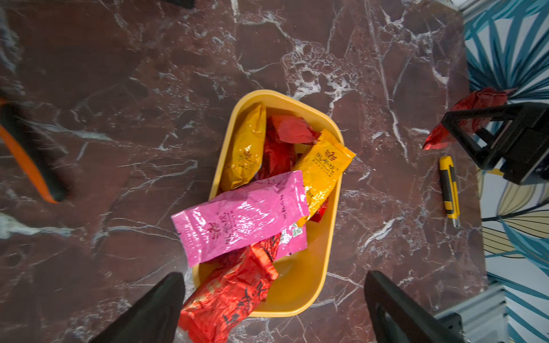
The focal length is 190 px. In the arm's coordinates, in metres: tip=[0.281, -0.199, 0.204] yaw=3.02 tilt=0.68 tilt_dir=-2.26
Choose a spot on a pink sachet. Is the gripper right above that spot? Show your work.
Pink sachet: at (248, 213)
Where the gripper would land: (232, 236)
Gap right in the picture ≈ 0.014 m
Gap up in the picture ≈ 0.020 m
Picture right, in the arm's axes = (cos(yaw), sin(yaw)) = (cos(3.02), sin(3.02)) = (-0.993, 0.121)
Picture up, in the arm's axes = (-sin(yaw), cos(yaw)) = (-0.121, -0.993)
Move = gap right × picture right + gap up × picture up = 0.014 × (-0.993, 0.121) + 0.020 × (-0.121, -0.993) = (-0.016, -0.018) m
New position = tip + move = (0.281, -0.199) + (-0.016, -0.018) = (0.265, -0.217) m
Length of the move = √((-0.016)² + (-0.018)²) = 0.024 m
Lined up (within 0.02 m)? 0.024 ≥ 0.02, so no
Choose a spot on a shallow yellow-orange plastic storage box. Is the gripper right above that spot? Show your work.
Shallow yellow-orange plastic storage box: at (296, 288)
Where the gripper would land: (232, 236)
Gap right in the picture ≈ 0.098 m
Gap up in the picture ≈ -0.084 m
Picture right, in the arm's axes = (cos(yaw), sin(yaw)) = (cos(3.02), sin(3.02)) = (-0.993, 0.121)
Picture up, in the arm's axes = (-sin(yaw), cos(yaw)) = (-0.121, -0.993)
Move = gap right × picture right + gap up × picture up = 0.098 × (-0.993, 0.121) + (-0.084) × (-0.121, -0.993) = (-0.087, 0.095) m
New position = tip + move = (0.281, -0.199) + (-0.087, 0.095) = (0.194, -0.104) m
Length of the move = √((-0.087)² + 0.095²) = 0.129 m
Lined up (within 0.02 m)? 0.129 ≥ 0.02, so no
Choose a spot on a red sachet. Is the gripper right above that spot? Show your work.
Red sachet: at (485, 98)
Where the gripper would land: (232, 236)
Gap right in the picture ≈ 0.290 m
Gap up in the picture ≈ 0.147 m
Picture right, in the arm's axes = (cos(yaw), sin(yaw)) = (cos(3.02), sin(3.02)) = (-0.993, 0.121)
Picture up, in the arm's axes = (-sin(yaw), cos(yaw)) = (-0.121, -0.993)
Move = gap right × picture right + gap up × picture up = 0.290 × (-0.993, 0.121) + 0.147 × (-0.121, -0.993) = (-0.306, -0.111) m
New position = tip + move = (0.281, -0.199) + (-0.306, -0.111) = (-0.025, -0.310) m
Length of the move = √((-0.306)² + (-0.111)²) = 0.326 m
Lined up (within 0.02 m)? 0.326 ≥ 0.02, so no
